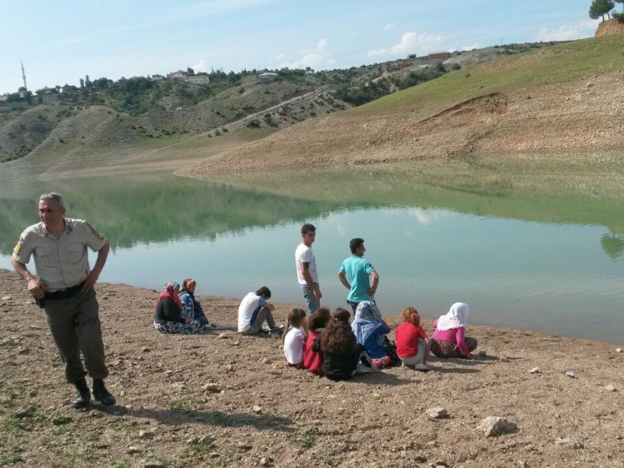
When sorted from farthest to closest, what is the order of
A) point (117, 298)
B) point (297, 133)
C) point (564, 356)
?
1. point (297, 133)
2. point (117, 298)
3. point (564, 356)

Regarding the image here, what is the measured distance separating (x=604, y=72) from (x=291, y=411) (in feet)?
173

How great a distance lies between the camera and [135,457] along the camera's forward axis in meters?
5.46

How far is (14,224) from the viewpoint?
41.6m

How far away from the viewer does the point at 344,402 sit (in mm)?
6934

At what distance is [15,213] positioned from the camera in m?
49.9

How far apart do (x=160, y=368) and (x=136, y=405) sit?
173 cm

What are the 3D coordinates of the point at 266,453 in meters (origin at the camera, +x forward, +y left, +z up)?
(5.56, 0.36, -1.73)

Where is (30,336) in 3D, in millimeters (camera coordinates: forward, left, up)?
(10148, 3977, -1444)

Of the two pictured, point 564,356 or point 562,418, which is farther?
point 564,356

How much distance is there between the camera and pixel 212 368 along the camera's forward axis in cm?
858

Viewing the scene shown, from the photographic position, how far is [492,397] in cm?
705

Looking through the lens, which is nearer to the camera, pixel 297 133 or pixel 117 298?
pixel 117 298

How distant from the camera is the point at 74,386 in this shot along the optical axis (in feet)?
23.0

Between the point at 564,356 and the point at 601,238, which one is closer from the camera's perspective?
the point at 564,356

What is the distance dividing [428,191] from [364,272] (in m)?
25.5

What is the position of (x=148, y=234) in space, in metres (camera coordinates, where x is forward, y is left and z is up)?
(30.77, 7.04, -0.02)

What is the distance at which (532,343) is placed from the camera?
10.3 metres

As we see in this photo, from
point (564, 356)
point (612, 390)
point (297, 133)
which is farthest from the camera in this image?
point (297, 133)

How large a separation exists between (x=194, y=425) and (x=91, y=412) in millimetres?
1030

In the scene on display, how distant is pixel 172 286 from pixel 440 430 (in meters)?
6.45

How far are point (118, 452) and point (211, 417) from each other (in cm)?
104

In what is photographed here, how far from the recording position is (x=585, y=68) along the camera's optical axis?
5512 centimetres
